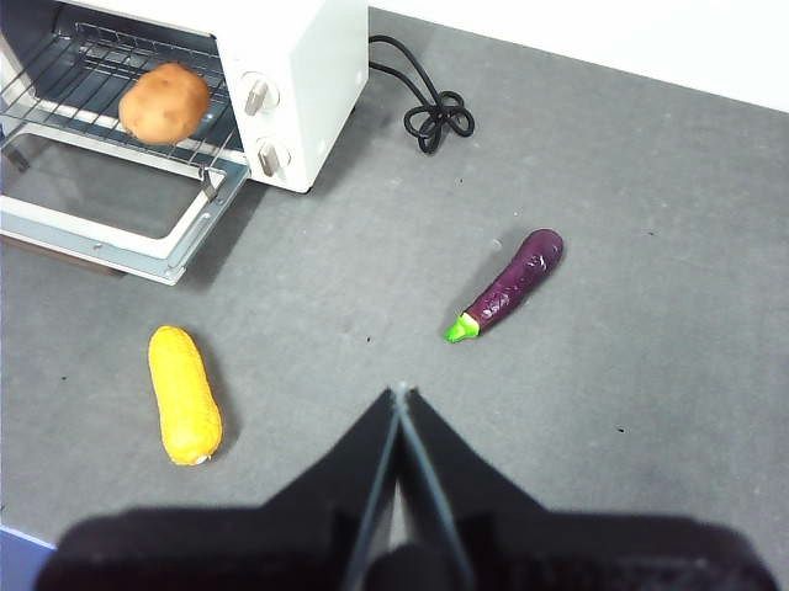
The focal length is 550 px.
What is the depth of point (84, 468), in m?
0.46
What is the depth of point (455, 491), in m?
0.08
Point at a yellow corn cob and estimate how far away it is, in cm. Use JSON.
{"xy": [190, 419], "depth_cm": 44.9}
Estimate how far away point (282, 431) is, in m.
0.49
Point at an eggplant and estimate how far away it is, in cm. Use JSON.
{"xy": [538, 255], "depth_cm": 55.7}
